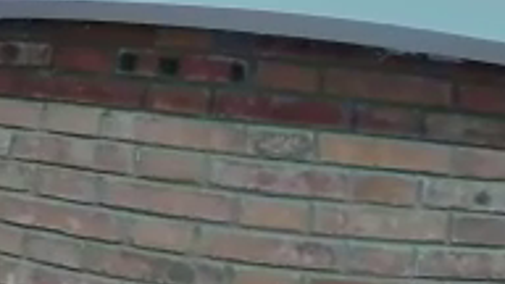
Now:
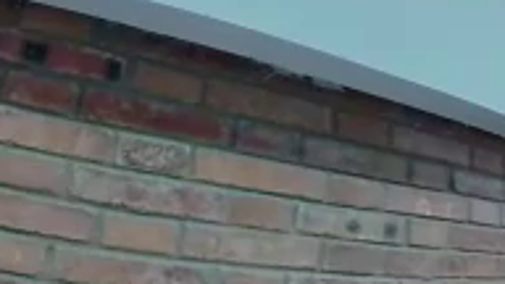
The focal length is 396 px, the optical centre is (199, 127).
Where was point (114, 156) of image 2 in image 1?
[245, 147]
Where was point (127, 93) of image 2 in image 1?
[251, 90]
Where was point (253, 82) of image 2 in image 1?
[368, 66]
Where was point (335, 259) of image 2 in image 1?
[463, 231]
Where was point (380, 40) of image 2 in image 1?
[484, 9]
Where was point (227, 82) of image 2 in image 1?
[342, 69]
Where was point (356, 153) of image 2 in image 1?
[480, 124]
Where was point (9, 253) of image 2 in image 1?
[163, 235]
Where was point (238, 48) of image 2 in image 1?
[345, 37]
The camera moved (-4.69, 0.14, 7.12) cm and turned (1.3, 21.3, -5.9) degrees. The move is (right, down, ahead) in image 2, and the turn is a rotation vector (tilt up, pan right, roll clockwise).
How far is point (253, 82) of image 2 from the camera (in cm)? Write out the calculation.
In image 1: (368, 66)
Lens distortion: too large to triangulate
Depth by eye ≈ 65.7 cm
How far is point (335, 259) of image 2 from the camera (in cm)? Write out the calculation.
In image 1: (463, 231)
Lens distortion: too large to triangulate
Depth by eye ≈ 64.6 cm
